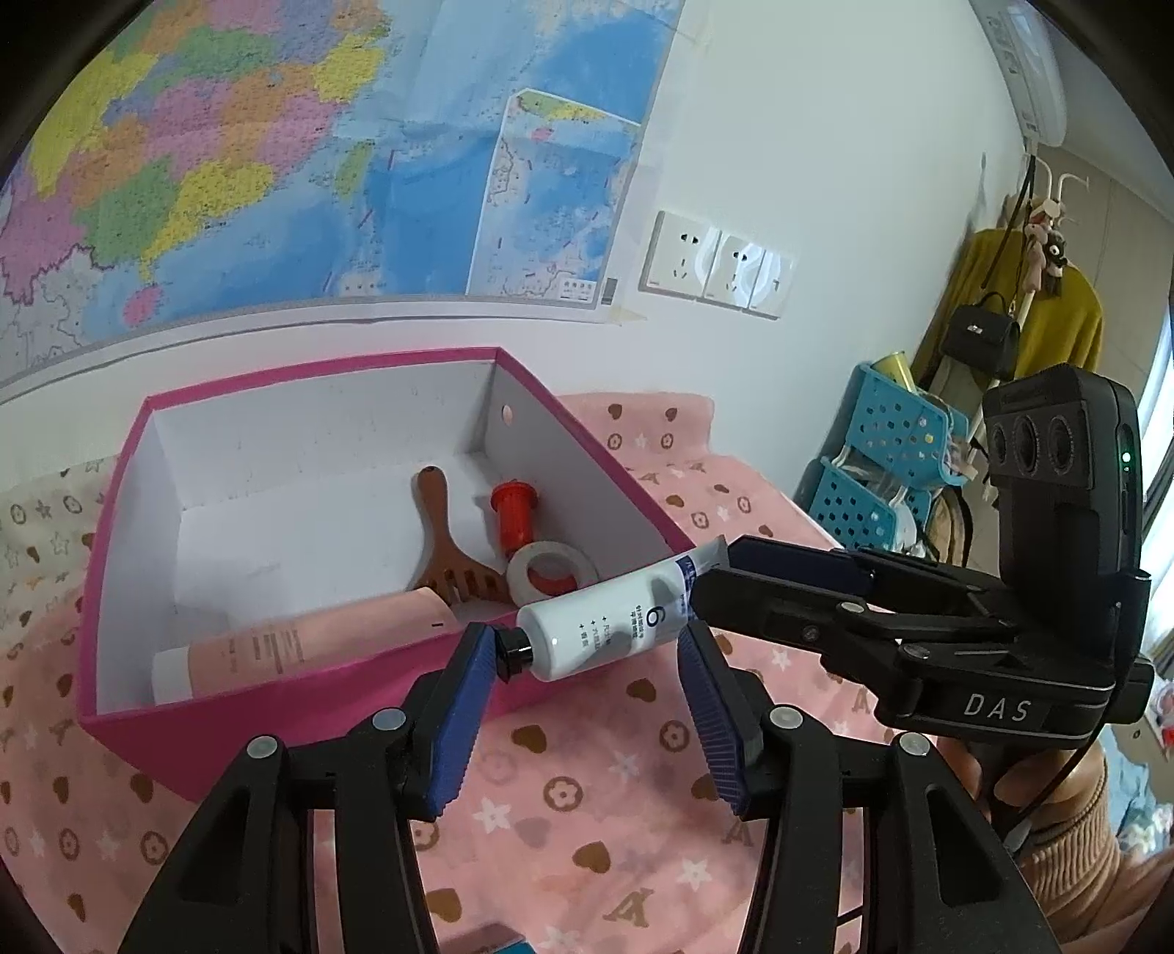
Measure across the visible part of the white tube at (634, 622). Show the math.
Physical size ≈ 2.5 cm
Edge pixels: (618, 577), (644, 651)
Size in pixels = √((644 - 618)² + (651 - 577)²) = 78 px
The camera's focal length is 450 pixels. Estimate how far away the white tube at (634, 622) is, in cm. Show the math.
Distance = focal length · physical size / size in pixels = 450 · 2.5 / 78 = 14.4 cm
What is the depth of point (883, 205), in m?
0.49
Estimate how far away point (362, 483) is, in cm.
33.6
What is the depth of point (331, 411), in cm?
29.6
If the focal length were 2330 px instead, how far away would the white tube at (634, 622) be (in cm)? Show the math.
Distance = focal length · physical size / size in pixels = 2330 · 2.5 / 78 = 74.7 cm
